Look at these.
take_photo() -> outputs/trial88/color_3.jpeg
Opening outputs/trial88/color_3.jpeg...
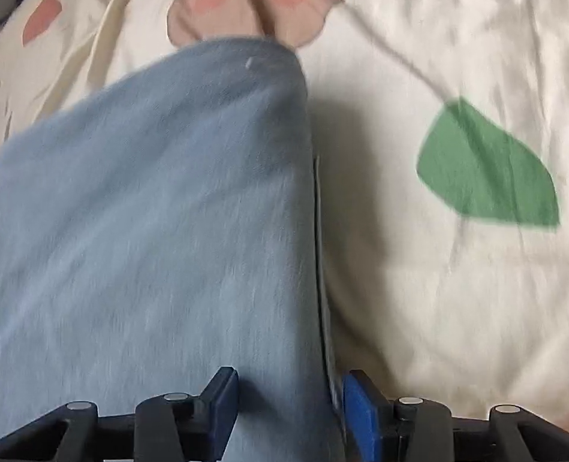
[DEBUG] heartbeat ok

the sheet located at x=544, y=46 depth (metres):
0.177
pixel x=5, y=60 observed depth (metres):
0.487
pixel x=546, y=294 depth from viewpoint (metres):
0.148
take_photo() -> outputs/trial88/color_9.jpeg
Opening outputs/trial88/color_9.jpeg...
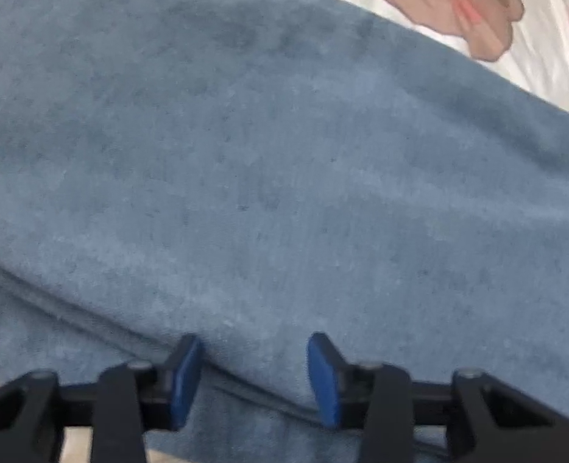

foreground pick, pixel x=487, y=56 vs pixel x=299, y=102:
pixel x=299, y=102
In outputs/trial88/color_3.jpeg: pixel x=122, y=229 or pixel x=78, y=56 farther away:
pixel x=78, y=56
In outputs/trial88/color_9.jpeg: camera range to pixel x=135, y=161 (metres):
0.190
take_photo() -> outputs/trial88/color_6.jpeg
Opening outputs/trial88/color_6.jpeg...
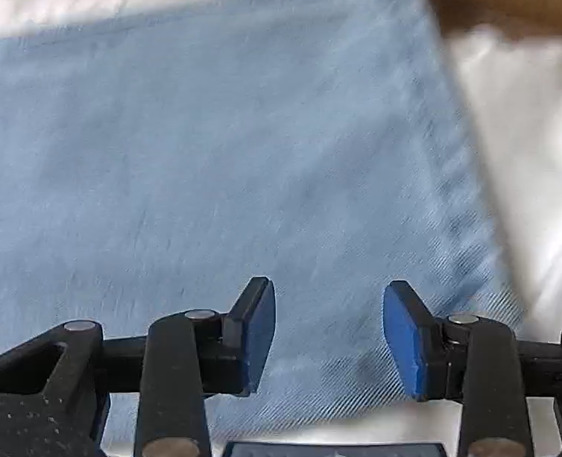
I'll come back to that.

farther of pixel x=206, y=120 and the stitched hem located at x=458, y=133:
pixel x=206, y=120
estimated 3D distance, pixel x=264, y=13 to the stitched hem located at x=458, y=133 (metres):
0.115
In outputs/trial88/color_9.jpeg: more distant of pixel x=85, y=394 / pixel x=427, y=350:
pixel x=427, y=350
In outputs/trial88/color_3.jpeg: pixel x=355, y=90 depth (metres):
0.224
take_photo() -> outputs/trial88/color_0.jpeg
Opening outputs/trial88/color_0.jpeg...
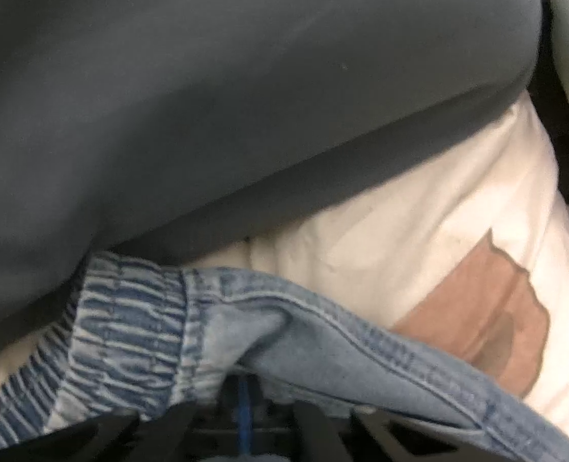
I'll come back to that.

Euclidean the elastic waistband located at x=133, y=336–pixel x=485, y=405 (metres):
0.138
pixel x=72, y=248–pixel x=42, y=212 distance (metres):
0.019
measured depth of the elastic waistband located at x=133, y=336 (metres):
0.116
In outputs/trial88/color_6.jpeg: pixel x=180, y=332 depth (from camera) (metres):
0.094
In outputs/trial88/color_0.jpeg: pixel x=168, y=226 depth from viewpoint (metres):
0.134
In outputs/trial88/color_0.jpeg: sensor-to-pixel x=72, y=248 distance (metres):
0.108
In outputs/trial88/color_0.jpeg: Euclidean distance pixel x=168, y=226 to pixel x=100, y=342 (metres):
0.049
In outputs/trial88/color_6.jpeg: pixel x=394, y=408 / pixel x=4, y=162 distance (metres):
0.208
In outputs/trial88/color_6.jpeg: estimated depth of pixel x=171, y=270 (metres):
0.211
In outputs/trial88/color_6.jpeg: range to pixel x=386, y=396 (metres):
0.181
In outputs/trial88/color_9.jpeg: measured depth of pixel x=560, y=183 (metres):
0.281
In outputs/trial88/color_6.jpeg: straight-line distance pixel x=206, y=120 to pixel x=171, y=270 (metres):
0.069
